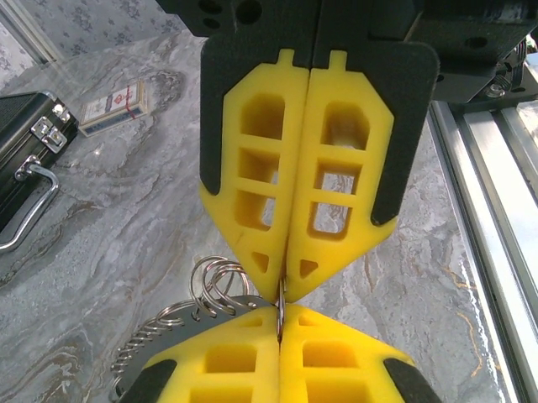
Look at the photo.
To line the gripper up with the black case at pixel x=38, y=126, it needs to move 11.1 inches left.
